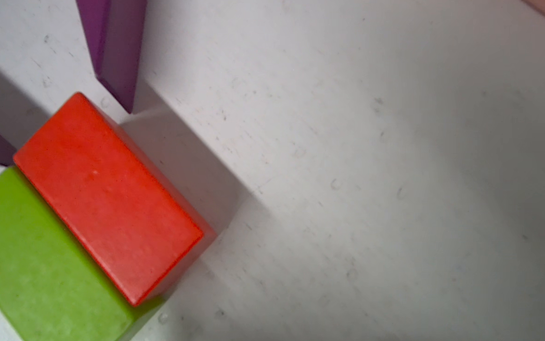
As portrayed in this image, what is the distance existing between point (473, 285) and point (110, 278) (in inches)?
4.89

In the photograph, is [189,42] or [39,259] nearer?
[39,259]

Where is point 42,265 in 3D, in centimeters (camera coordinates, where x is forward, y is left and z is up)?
(8.3, 6.8, -2.6)

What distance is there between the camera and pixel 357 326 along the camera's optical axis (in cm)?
11.3

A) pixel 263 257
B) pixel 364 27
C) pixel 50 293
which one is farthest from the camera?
pixel 364 27

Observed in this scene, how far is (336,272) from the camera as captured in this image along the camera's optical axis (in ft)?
0.382

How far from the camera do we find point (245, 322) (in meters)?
0.110

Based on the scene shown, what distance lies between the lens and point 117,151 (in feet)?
0.301

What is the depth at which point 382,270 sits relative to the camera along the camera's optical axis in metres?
0.118

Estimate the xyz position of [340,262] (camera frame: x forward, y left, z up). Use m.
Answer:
(0.117, -0.025, -0.032)

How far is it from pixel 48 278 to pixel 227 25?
11.0 centimetres

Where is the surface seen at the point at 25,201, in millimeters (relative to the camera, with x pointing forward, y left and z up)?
(86, 75, -9)

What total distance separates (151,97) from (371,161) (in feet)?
0.296

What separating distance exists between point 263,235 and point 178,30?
0.086 meters

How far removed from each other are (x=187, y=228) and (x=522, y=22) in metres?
0.149

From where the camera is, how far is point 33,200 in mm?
87

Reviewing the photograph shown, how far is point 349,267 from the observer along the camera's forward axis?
117mm

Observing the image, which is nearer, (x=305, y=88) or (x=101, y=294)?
(x=101, y=294)

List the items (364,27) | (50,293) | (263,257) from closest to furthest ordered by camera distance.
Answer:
(50,293) < (263,257) < (364,27)

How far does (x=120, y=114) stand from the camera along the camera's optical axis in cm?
12.4

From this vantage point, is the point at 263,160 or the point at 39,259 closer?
the point at 39,259

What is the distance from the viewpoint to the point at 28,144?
0.091 m

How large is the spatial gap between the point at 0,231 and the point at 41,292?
0.022 m
